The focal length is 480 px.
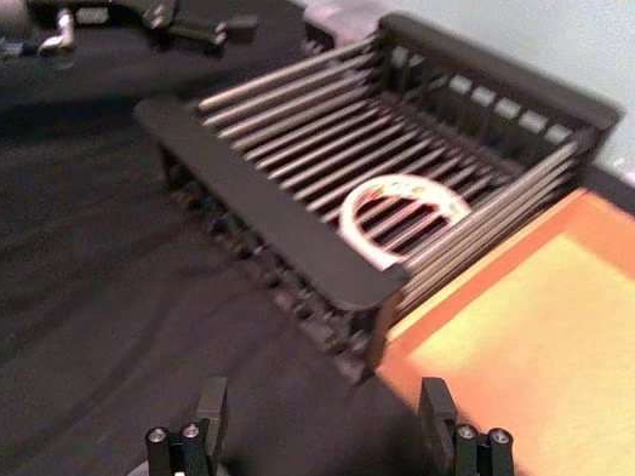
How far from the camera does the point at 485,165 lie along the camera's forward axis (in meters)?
0.41

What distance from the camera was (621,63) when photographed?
393 mm

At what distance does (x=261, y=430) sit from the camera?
0.26 meters

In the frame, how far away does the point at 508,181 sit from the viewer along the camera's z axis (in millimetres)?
394

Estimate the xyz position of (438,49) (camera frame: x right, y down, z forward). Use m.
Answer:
(0.099, -0.156, 0.397)

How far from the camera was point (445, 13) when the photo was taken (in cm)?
51.2

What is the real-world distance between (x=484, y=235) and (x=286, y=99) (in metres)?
0.20

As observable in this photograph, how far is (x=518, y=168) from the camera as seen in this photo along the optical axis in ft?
1.29

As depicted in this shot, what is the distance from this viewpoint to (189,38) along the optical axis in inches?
13.32

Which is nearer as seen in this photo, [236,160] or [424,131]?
[236,160]

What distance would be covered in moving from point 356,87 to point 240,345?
279 millimetres

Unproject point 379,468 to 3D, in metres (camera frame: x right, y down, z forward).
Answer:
(0.032, 0.120, 0.244)

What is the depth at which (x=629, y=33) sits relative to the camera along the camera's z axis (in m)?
0.38

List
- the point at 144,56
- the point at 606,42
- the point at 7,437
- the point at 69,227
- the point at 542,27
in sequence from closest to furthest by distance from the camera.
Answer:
the point at 7,437 < the point at 69,227 < the point at 606,42 < the point at 542,27 < the point at 144,56

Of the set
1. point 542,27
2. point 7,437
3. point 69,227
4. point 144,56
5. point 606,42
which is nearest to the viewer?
point 7,437

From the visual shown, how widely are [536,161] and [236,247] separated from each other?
245 millimetres

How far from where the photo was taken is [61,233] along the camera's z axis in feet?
1.15

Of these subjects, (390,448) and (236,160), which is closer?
(390,448)

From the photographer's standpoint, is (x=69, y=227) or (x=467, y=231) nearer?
(x=467, y=231)

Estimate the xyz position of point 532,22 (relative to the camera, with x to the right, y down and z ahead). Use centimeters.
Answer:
(19.5, -19.6, 43.9)

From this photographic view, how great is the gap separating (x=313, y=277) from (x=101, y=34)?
53.1 centimetres

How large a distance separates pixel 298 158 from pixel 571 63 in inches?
10.09

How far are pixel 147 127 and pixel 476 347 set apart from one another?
0.819 ft
